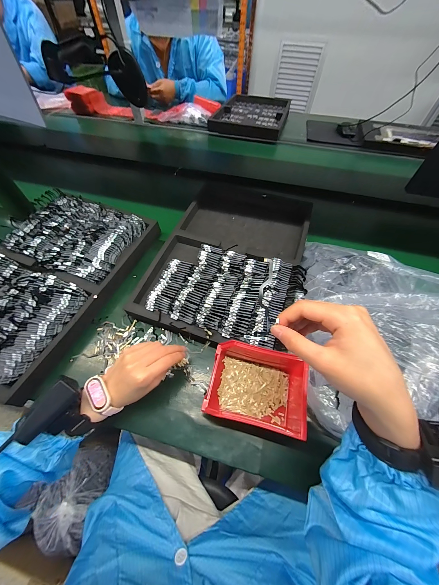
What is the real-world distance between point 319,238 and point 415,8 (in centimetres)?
187.9

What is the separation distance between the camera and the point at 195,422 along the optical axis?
0.33 meters

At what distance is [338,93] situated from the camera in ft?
6.52

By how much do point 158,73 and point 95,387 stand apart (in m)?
1.53

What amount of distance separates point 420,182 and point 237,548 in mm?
874

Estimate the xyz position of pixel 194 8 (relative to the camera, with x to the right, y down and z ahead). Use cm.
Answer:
(-7.4, -86.1, 64.9)

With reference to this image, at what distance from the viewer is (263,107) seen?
1056 mm

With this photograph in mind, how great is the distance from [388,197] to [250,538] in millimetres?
975

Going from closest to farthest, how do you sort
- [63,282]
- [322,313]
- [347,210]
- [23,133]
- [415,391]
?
[322,313]
[415,391]
[63,282]
[347,210]
[23,133]

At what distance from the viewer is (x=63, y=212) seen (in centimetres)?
52.6

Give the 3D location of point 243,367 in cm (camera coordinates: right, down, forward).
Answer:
(4.1, 12.9, 36.9)

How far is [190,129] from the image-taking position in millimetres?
939

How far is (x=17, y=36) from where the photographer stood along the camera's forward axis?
1.19 metres

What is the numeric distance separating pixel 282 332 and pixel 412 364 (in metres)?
0.16

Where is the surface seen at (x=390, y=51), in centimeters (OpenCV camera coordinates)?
(129.7, -182.7, 162.3)

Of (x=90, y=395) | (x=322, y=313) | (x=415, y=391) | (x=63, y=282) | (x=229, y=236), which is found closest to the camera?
(x=322, y=313)

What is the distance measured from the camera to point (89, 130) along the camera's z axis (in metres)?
1.04

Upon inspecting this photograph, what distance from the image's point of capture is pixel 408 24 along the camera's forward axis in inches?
58.04

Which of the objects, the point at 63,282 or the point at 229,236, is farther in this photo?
the point at 229,236

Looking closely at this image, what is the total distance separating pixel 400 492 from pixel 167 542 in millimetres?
376

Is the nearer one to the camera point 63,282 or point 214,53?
point 63,282

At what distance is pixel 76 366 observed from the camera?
1.259 feet

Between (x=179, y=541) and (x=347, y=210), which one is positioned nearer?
(x=179, y=541)
